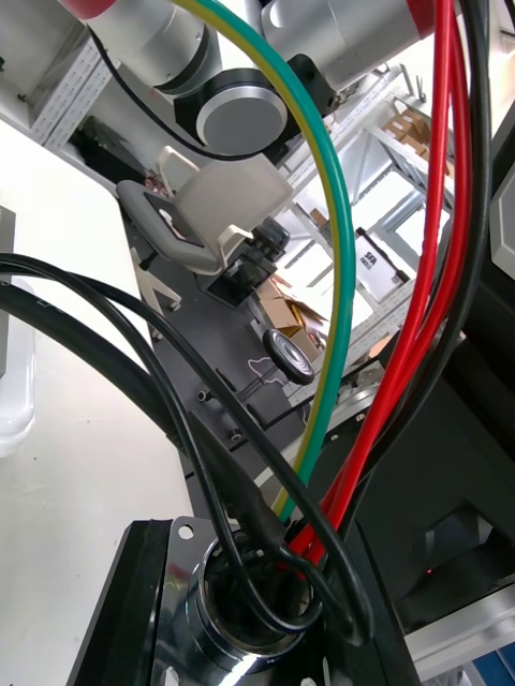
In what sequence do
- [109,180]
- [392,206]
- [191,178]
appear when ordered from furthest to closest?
[392,206] → [109,180] → [191,178]

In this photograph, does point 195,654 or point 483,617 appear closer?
point 195,654

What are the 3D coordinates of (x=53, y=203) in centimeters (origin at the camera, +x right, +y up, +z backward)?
(-33.0, 22.8, -68.7)

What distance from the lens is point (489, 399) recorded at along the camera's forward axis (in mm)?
224

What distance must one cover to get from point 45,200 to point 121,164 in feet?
6.411

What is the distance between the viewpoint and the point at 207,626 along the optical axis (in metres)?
0.078

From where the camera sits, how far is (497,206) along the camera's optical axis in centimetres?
19.5

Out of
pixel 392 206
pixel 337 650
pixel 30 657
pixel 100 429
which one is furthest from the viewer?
pixel 392 206

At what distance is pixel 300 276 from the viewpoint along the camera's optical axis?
3498 millimetres

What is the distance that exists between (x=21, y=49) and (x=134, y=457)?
249.7 cm

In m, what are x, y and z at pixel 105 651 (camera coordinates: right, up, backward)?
(-0.024, -0.051, -0.068)

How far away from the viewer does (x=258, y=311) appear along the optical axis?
10.374 feet

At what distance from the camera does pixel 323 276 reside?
3.407 meters

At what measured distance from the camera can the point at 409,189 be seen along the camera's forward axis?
3470 millimetres

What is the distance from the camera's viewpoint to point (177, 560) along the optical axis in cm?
8.9

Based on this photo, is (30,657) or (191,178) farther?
(191,178)

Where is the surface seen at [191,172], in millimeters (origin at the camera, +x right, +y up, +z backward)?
(-312, 849, -2097)

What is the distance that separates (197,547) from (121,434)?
1.280 ft

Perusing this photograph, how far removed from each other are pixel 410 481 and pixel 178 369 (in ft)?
6.041

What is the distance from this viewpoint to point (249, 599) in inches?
3.12

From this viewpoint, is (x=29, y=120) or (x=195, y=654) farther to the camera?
(x=29, y=120)

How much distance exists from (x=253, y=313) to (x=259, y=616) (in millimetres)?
3131

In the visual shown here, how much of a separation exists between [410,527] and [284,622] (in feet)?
0.656
